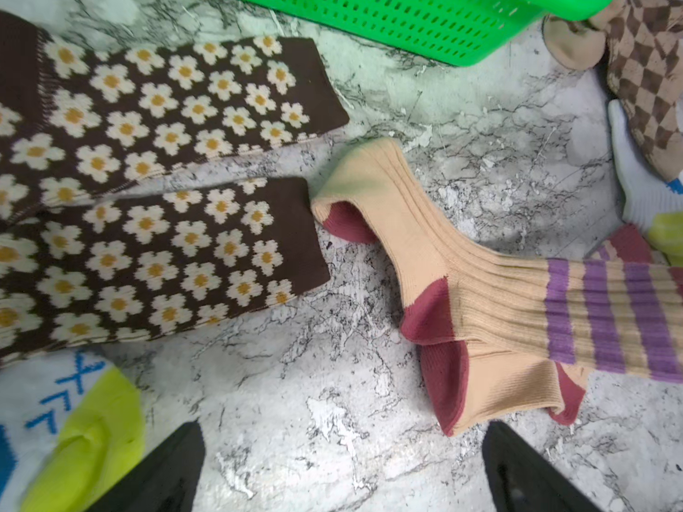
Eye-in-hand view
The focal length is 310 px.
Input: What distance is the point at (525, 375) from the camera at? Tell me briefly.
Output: Its depth is about 22.9 centimetres.
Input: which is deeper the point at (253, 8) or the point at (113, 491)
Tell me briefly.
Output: The point at (253, 8) is farther.
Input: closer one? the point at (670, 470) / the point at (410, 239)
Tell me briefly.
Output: The point at (410, 239) is nearer the lens.
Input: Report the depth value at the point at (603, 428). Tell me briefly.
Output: Estimated at 26.2 centimetres.
